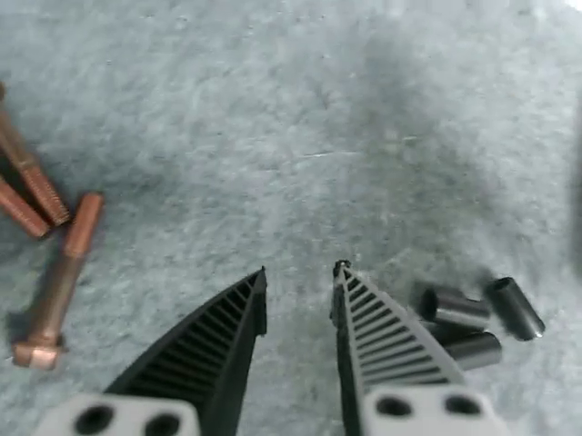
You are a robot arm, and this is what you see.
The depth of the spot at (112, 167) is 19.5 cm.
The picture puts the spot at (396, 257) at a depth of 23.4 cm.
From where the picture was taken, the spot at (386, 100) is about 26.2 cm away.
